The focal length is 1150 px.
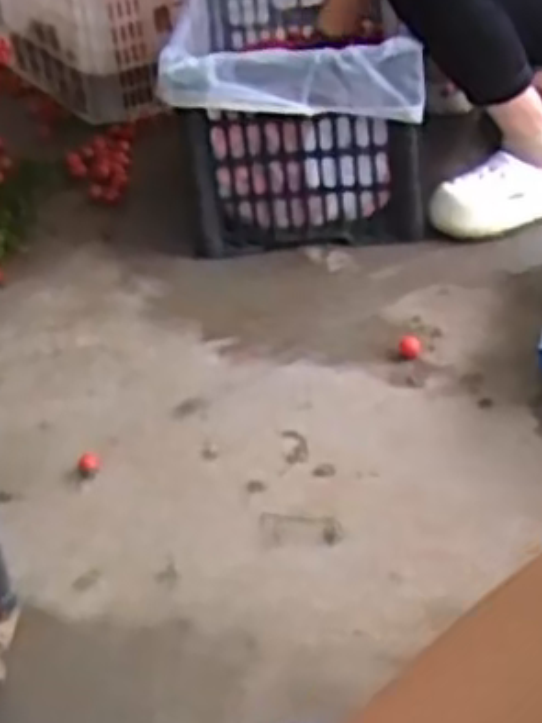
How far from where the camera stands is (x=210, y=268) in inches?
60.58

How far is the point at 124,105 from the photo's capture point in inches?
79.36

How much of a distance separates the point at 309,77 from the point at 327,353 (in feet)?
1.191

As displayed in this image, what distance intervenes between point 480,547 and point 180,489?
1.036 feet

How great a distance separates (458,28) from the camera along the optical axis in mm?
1443

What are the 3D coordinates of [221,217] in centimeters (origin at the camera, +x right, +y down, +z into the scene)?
(-6.9, -20.0, 158.6)

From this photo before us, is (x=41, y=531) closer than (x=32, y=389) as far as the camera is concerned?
Yes

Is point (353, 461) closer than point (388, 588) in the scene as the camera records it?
No

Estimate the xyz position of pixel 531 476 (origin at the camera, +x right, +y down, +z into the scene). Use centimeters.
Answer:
(25.8, 11.3, 114.5)

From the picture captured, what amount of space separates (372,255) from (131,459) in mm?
483

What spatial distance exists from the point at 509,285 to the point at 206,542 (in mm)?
585

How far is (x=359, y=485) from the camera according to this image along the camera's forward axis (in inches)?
45.33

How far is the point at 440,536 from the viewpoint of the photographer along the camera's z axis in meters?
1.094

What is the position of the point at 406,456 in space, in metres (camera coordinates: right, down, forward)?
(0.138, 0.095, 1.173)

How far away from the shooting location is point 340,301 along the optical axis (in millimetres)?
1461

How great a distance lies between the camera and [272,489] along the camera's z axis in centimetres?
118.1

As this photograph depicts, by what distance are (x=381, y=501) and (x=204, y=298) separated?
43.9 centimetres

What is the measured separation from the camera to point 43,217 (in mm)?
1731

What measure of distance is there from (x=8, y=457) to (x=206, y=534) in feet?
0.853

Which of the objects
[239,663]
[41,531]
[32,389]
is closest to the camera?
[239,663]

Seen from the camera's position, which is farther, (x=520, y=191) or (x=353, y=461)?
(x=520, y=191)

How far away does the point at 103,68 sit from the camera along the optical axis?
2.061 m

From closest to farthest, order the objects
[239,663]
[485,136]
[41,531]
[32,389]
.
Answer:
[239,663] → [41,531] → [32,389] → [485,136]
